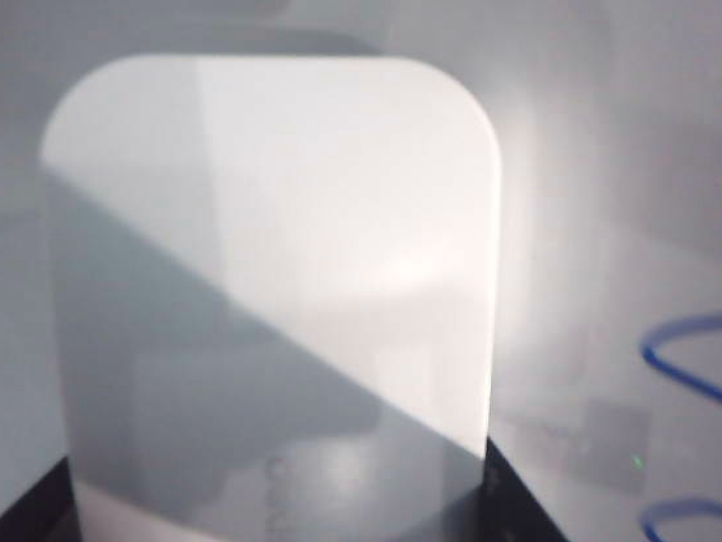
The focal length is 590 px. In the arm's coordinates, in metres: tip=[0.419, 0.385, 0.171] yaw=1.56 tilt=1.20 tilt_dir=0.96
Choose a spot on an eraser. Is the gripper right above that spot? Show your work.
Eraser: at (274, 282)
Spot straight below the gripper: (290, 457)
Gap right in the image ≈ 0.019 m (as if seen from straight overhead; perspective puts the point's pixel left of the landing spot)
Gap up in the image ≈ 0.021 m
Image right, in the arm's axes = (cos(yaw), sin(yaw)) = (cos(1.56), sin(1.56)) = (0.011, 1.000)
Image up, in the arm's axes = (-sin(yaw), cos(yaw)) = (-1.000, 0.011)
Move = gap right * image right + gap up * image up = 0.019 * (0.011, 1.000) + 0.021 * (-1.000, 0.011) = (-0.021, 0.019) m
New position = tip + move = (0.419, 0.385) + (-0.021, 0.019) = (0.398, 0.404) m
Length of the move = sqrt((-0.021)^2 + 0.019^2) = 0.028 m
Lined up (within 0.02 m)? 0.028 >= 0.02, so no
